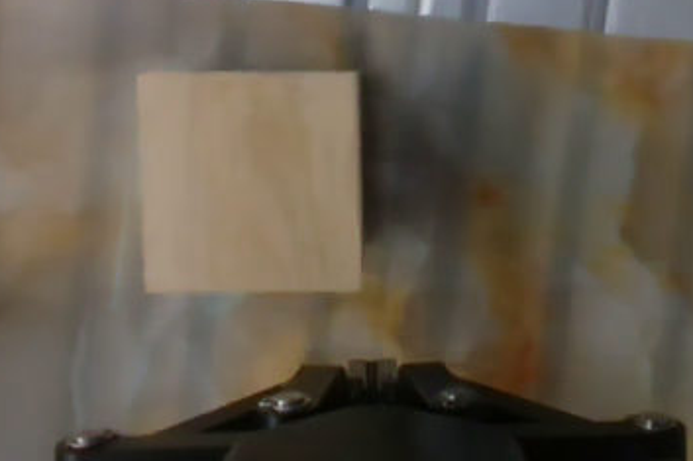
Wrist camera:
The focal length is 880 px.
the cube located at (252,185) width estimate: 6.0 cm
